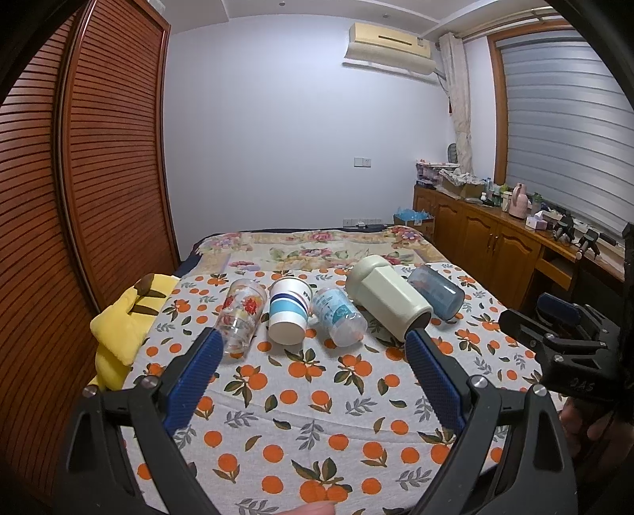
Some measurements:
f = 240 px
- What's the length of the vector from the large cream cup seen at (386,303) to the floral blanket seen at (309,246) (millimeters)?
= 1051
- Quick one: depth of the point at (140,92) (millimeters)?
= 672
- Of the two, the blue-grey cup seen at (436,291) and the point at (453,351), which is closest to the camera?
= point at (453,351)
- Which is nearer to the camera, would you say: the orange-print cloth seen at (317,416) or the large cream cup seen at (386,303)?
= orange-print cloth
